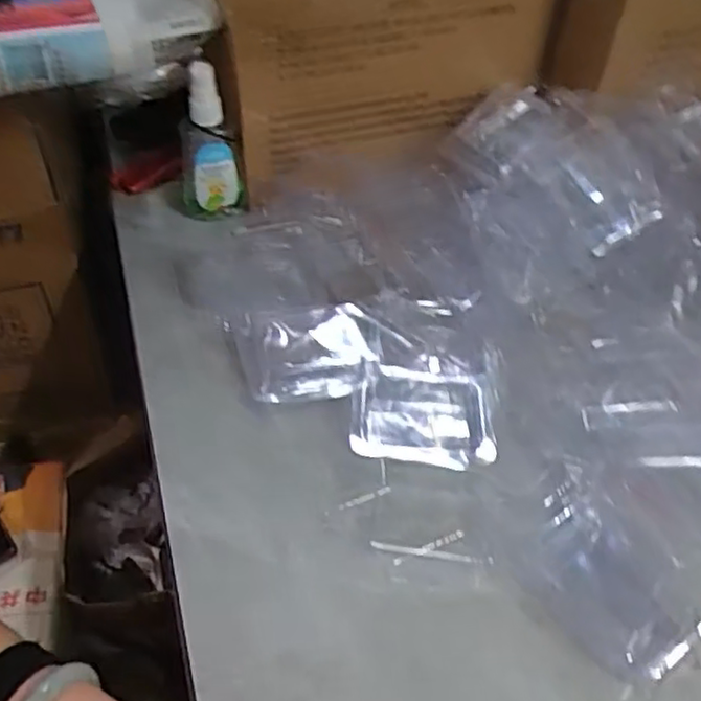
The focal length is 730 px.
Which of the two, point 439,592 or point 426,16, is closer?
point 439,592

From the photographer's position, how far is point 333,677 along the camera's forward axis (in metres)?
0.395

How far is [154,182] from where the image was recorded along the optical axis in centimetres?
68.8

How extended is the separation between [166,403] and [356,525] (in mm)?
166

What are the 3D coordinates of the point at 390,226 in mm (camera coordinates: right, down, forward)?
(34, -106, 622)

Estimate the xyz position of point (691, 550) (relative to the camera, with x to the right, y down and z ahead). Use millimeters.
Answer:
(204, 120, 438)

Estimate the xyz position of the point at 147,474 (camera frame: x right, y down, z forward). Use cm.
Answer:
(-23.1, 14.1, 82.9)

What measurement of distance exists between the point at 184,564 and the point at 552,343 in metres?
0.301

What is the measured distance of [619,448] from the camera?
1.559 feet

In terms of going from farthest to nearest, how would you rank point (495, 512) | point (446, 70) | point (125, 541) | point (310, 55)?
point (125, 541) > point (446, 70) > point (310, 55) > point (495, 512)

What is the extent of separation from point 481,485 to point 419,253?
0.219 m

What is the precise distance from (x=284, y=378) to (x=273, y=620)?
16.2 centimetres

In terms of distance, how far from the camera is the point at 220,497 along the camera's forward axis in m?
0.460

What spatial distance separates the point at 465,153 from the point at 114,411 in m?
0.501

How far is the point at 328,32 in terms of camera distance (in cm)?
56.2

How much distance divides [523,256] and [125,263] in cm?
32.5

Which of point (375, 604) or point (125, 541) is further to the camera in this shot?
point (125, 541)

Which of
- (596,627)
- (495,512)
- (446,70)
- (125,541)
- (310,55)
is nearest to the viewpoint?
(596,627)

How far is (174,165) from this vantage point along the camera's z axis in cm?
68.3

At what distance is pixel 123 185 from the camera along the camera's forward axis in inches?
26.31

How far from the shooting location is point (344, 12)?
558 millimetres

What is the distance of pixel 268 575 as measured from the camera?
1.401 feet

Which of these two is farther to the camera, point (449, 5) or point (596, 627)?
point (449, 5)
